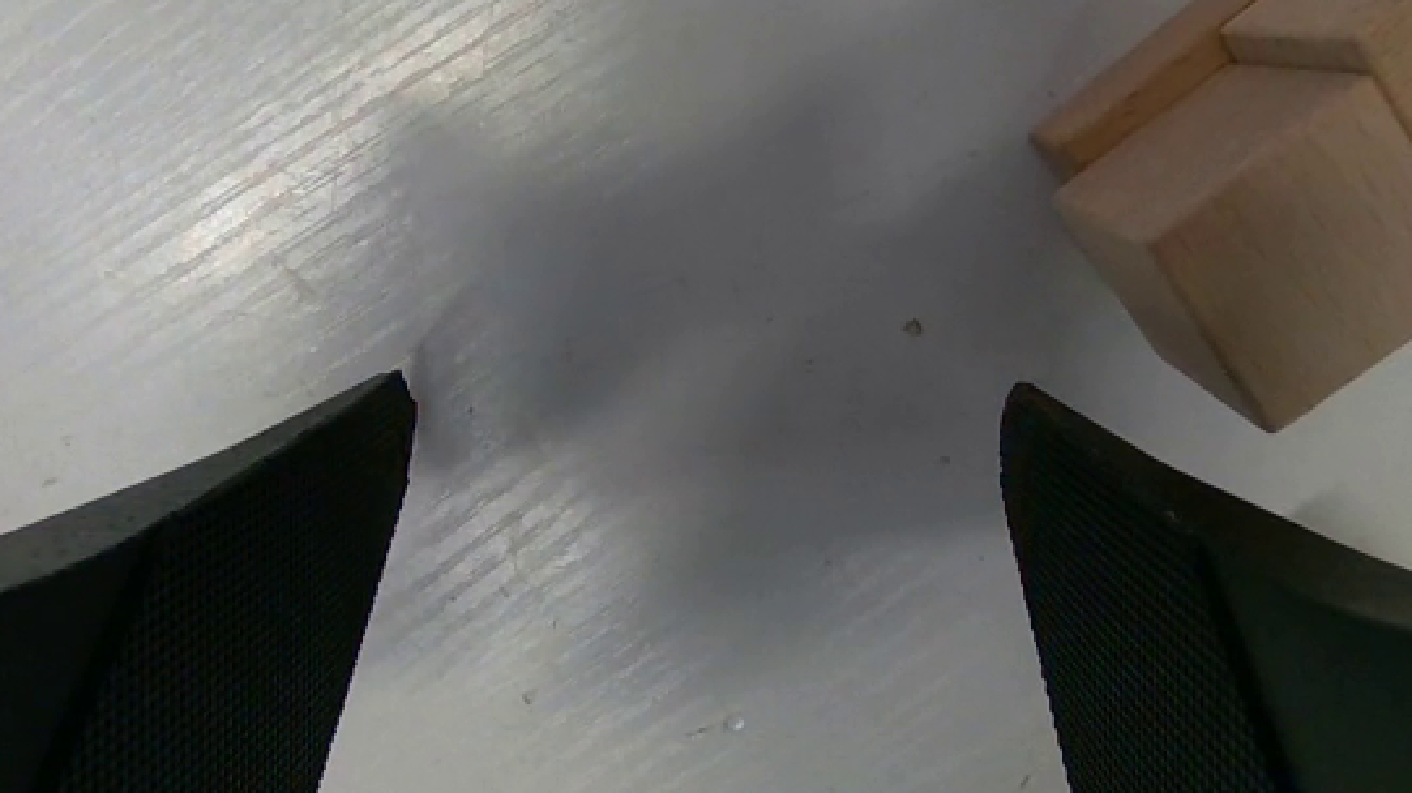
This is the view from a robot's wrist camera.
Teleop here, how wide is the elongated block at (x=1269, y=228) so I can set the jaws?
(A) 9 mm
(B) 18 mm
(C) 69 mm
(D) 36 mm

D

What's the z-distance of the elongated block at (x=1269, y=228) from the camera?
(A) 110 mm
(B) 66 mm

A

